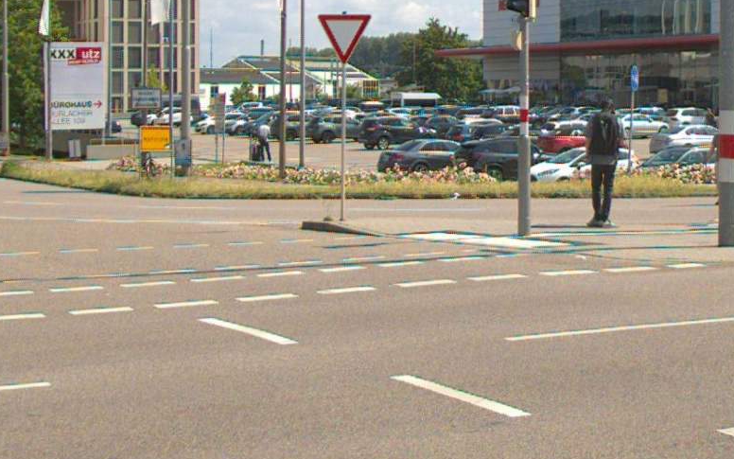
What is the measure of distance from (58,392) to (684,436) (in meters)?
3.67

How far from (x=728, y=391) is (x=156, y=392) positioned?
3.14m

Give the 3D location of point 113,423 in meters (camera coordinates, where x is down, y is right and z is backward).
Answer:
(0.91, -1.25, -7.82)

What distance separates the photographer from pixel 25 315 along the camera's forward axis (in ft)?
41.3

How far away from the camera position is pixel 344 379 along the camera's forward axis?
350 inches

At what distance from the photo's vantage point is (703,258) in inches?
591

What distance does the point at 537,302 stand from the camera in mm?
11940

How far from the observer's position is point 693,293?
1217cm

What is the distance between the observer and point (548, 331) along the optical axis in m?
10.3

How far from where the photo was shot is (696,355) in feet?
30.2

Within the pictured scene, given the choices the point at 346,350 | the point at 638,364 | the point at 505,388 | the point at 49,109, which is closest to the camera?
the point at 505,388

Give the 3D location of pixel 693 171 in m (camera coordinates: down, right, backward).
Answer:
(-1.33, 8.01, -36.99)

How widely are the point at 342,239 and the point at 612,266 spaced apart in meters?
6.11

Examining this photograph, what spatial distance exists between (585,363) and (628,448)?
2.42 m

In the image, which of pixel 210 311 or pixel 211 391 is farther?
pixel 210 311

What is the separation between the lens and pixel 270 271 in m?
15.6

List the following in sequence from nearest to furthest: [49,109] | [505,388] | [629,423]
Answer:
[629,423] < [505,388] < [49,109]

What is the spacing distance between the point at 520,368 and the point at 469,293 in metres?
3.78

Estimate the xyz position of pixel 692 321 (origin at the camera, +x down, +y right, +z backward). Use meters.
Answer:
(0.61, 2.27, -10.58)

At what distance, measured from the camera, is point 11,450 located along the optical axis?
24.0ft

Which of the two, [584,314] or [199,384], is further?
[584,314]

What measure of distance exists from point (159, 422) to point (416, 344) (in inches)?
104

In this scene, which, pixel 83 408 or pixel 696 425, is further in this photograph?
pixel 83 408
